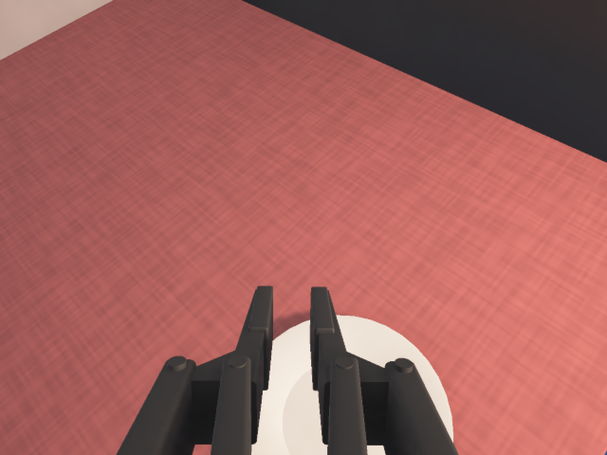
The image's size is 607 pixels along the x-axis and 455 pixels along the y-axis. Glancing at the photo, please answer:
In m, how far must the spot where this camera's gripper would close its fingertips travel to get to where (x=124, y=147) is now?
0.456

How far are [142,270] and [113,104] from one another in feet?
0.921

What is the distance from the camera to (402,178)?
46.8 centimetres

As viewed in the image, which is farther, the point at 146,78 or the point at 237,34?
the point at 237,34

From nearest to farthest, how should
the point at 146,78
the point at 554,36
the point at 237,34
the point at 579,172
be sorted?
the point at 579,172 < the point at 554,36 < the point at 146,78 < the point at 237,34

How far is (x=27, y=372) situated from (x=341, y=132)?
40.1cm

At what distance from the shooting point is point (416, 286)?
0.395 m

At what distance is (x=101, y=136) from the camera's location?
55.6cm

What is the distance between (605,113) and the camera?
1.819ft

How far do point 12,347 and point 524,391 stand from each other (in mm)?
444

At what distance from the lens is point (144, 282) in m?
0.426

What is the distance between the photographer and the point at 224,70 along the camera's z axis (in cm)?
61.0

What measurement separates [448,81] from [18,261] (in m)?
0.642

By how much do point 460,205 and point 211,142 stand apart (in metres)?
0.298

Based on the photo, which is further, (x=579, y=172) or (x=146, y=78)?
(x=146, y=78)

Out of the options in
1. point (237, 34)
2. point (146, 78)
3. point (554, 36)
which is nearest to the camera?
point (554, 36)

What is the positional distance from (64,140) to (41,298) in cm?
22.9

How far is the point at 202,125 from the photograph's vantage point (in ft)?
1.801

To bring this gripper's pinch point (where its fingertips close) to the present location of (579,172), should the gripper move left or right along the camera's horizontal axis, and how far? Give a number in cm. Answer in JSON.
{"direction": "right", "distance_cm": 29.0}

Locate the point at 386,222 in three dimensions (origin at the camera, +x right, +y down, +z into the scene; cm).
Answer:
(8.4, -0.5, 43.8)

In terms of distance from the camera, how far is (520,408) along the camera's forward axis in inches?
12.99

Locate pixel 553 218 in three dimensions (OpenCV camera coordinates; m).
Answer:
(0.243, -0.009, 0.421)

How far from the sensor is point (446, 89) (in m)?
0.709

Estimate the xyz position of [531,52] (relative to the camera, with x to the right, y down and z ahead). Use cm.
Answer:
(30.0, -23.0, 57.1)

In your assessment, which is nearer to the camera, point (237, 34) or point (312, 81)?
point (312, 81)

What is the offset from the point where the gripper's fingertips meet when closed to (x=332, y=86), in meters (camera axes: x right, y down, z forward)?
(0.042, -0.216, 0.405)
